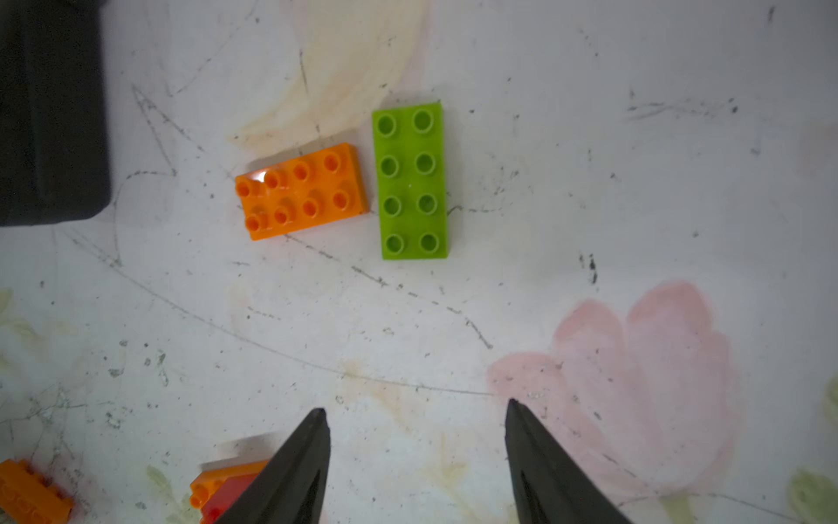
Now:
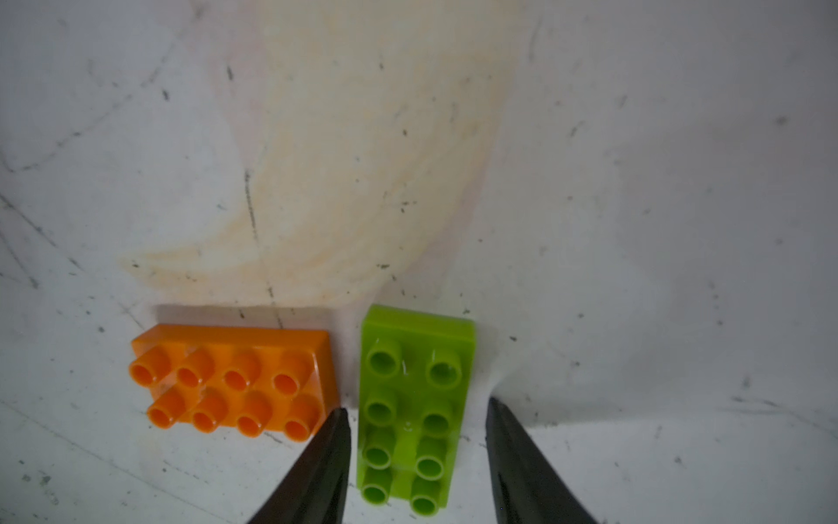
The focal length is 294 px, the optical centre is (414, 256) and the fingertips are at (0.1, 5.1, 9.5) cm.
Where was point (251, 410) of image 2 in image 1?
[310, 195]
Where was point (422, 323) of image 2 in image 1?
[410, 106]
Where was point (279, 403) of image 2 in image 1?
[328, 179]
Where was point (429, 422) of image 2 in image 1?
[420, 162]
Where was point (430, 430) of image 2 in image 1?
[421, 170]
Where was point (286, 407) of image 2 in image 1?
[333, 181]
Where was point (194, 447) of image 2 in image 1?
[270, 284]
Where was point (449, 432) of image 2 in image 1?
[434, 169]
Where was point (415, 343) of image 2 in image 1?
[404, 109]
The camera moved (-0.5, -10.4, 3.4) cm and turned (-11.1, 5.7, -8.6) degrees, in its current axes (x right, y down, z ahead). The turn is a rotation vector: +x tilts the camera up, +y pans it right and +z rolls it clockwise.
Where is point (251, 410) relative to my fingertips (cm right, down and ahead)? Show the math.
Match in image 1: (310, 195)
Lens distortion: small
Without the rotation = (310, 195) rotated by (11.1, -5.7, 8.6) degrees = (283, 109)
Shift in y = 109 − 410 = -301 px
Pixels from centre = 109 − 256 = -147 px
Depth = (focal length × move down − pixels from centre × move ahead) ÷ shift = (294 × (-10.4) − (-147) × 3.4) ÷ (-301) = (-3057.6 − (-499.8)) ÷ (-301) = -2557.8 ÷ (-301) = 8.5 cm
Right of the camera ≈ -4.7 cm
Down from the camera ≈ 4.2 cm
Offset = (right, down, depth) − fingertips = (-4.7, 4.2, 8.5) − (0.1, 5.1, 9.5) = (-4.8, -0.9, -1.0) cm
Would the fingertips close on that exact spot? maybe
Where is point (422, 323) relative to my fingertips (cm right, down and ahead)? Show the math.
Match in image 1: (410, 106)
Lens distortion: small
Without the rotation = (410, 106) rotated by (11.1, -5.7, 8.6) degrees = (408, 24)
Shift in y = 24 − 323 = -299 px
Pixels from centre = 24 − 256 = -232 px
Depth = (focal length × move down − pixels from centre × move ahead) ÷ shift = (294 × (-10.4) − (-232) × 3.4) ÷ (-299) = (-3057.6 − (-788.8)) ÷ (-299) = -2268.8 ÷ (-299) = 7.6 cm
Right of the camera = (x − centre x) × depth ÷ focal length = (422 − 414) × 7.6 ÷ 294 = 0.2 cm
Down from the camera = (y − centre y) × depth ÷ focal length = (323 − 256) × 7.6 ÷ 294 = 1.7 cm
Offset = (right, down, depth) − fingertips = (0.2, 1.7, 7.6) − (0.1, 5.1, 9.5) = (0.1, -3.4, -1.9) cm
Would the fingertips close on that exact spot? no
